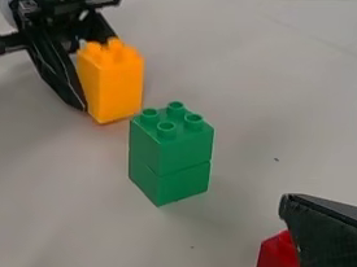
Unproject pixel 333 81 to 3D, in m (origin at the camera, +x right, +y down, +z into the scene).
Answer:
(0.109, -0.037, 0.398)

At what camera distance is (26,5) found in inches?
13.54

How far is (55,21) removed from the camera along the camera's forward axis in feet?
1.166

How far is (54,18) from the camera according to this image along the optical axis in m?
0.353

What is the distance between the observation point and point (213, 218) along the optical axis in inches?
10.11

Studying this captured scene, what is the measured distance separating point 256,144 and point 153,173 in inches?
3.29

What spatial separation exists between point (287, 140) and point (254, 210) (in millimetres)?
74

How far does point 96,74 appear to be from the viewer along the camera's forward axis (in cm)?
31.4

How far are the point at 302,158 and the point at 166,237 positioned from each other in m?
0.105

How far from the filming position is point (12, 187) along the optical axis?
0.268m

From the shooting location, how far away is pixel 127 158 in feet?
0.979

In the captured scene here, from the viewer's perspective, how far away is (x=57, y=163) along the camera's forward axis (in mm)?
289

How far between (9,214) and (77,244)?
0.042 meters

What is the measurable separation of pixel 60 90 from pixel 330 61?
0.216m

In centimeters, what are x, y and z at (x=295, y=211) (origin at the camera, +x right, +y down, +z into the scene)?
(2.3, 1.6, 10.6)

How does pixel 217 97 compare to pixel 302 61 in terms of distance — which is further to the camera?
pixel 302 61

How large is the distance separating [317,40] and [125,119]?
0.212m

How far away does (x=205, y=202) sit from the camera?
268 millimetres

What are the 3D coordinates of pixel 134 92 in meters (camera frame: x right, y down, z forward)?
(-0.029, -0.026, 0.331)
